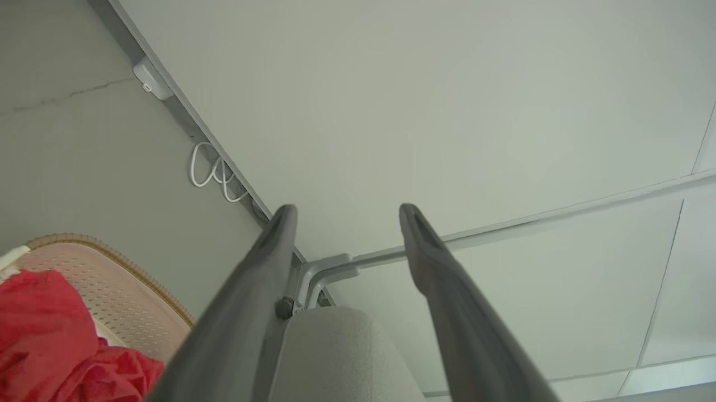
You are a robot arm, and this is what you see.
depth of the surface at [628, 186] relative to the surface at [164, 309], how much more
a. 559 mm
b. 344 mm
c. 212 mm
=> b. 344 mm
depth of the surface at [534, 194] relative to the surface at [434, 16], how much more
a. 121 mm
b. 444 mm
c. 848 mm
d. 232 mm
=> d. 232 mm
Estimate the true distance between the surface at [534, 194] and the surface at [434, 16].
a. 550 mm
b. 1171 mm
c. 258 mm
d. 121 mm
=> a. 550 mm
